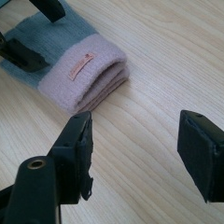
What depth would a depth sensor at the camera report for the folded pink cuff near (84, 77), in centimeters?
18.0 centimeters.
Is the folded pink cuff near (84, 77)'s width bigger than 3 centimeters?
Yes.
